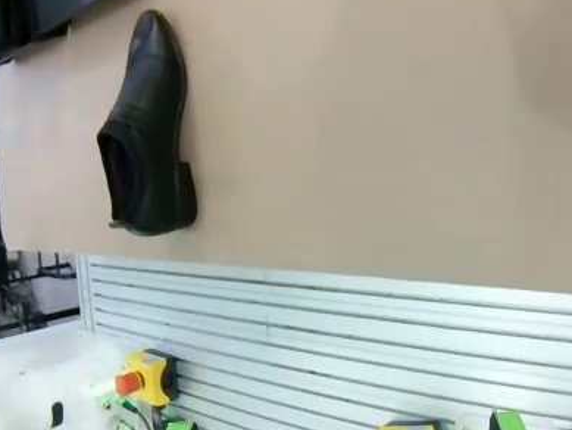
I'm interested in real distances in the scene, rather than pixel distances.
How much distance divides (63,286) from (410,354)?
2523 mm

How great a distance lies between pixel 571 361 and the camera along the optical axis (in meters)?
0.496

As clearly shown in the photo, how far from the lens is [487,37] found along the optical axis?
0.405 m

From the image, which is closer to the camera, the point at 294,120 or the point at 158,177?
the point at 294,120

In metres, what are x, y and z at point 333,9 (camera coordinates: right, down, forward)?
(0.042, -0.200, 0.493)

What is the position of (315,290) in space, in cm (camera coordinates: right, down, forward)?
(3.8, 10.0, 69.9)

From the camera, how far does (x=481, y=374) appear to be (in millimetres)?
561

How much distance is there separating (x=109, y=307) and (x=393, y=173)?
73.6 cm

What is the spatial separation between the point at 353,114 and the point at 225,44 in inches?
7.37

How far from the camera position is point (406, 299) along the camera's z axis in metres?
0.617

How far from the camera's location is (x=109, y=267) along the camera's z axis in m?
1.002

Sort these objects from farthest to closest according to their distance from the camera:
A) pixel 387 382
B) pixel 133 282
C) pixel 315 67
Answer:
pixel 133 282 → pixel 387 382 → pixel 315 67

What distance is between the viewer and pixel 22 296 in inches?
123.34

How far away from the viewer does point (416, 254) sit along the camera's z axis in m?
0.460

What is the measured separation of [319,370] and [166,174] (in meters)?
0.335

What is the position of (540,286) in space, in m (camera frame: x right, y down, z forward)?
(0.204, 0.054, 0.393)

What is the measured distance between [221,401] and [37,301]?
258.5cm

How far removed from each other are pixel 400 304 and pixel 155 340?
0.499m

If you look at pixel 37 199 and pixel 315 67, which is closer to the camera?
pixel 315 67

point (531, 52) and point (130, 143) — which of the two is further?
point (130, 143)

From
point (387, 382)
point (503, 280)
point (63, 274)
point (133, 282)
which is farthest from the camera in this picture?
point (63, 274)

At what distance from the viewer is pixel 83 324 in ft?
3.576

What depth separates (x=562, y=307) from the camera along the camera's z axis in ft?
1.647
